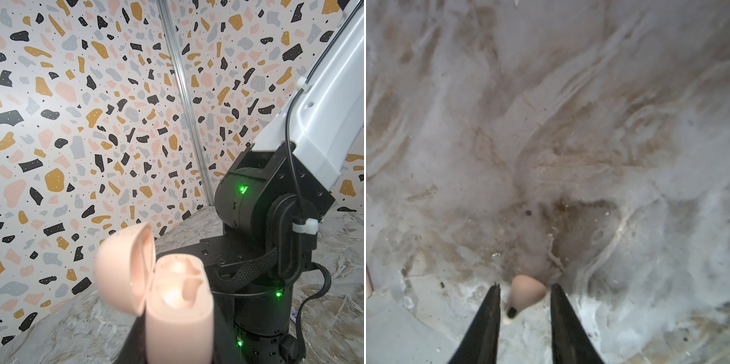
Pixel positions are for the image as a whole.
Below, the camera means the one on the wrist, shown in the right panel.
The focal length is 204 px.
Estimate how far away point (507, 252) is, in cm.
10.1
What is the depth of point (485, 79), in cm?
8.1
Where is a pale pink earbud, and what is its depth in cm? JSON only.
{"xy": [527, 291], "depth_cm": 10.1}
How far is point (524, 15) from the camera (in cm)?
7.3
